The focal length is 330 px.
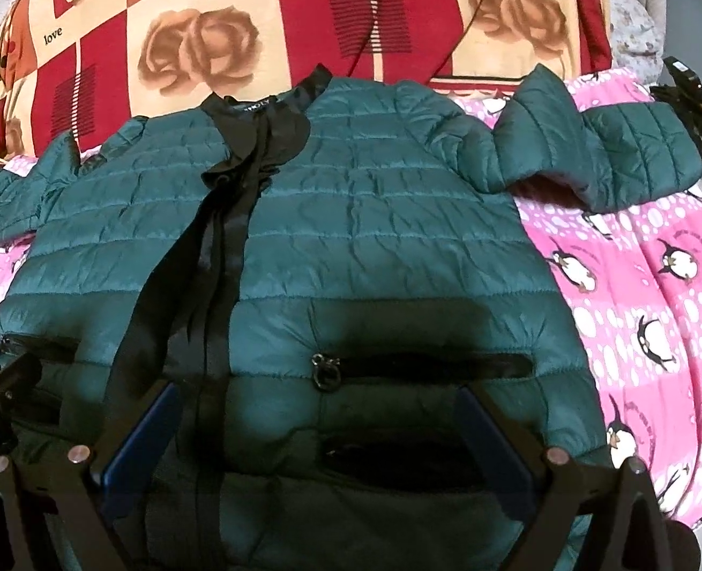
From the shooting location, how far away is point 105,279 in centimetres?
18.3

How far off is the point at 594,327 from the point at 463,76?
37.9cm

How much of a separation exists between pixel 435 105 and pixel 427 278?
0.824 ft

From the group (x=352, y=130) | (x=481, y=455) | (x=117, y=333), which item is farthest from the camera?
(x=352, y=130)

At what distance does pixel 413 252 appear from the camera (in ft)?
0.640

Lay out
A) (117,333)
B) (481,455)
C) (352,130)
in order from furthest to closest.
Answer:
(352,130) > (117,333) > (481,455)

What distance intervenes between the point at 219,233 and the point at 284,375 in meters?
0.107

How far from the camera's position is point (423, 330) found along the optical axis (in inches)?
6.44

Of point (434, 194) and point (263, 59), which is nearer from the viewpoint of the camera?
point (434, 194)

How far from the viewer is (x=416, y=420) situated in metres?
0.138

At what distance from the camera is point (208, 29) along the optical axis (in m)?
0.338

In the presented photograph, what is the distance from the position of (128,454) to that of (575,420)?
192 mm

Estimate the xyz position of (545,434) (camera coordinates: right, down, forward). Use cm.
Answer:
(10.0, 7.4, 13.3)

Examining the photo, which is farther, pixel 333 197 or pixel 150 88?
pixel 150 88

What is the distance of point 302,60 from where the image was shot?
37.2cm

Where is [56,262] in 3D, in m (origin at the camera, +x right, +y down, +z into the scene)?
(-0.246, -0.020, 0.194)

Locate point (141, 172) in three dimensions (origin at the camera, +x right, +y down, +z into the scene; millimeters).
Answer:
(-202, -112, 260)

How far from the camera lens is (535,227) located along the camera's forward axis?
25.5 centimetres

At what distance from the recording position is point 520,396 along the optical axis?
0.145m

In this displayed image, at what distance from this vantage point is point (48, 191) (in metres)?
0.236

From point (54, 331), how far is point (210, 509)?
6.61 inches

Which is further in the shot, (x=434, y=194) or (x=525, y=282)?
(x=434, y=194)

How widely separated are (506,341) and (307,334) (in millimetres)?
105
